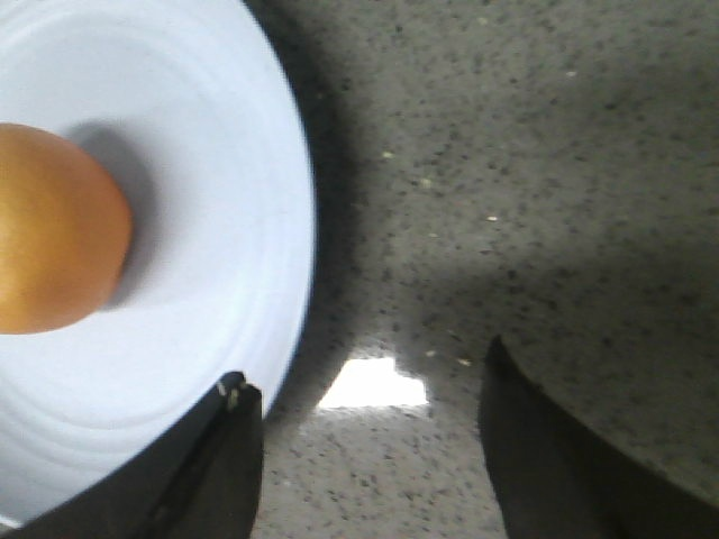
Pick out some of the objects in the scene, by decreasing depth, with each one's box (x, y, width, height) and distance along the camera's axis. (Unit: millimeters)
- white plate: [0, 0, 315, 524]; 214 mm
- orange fruit: [0, 124, 131, 210]; 179 mm

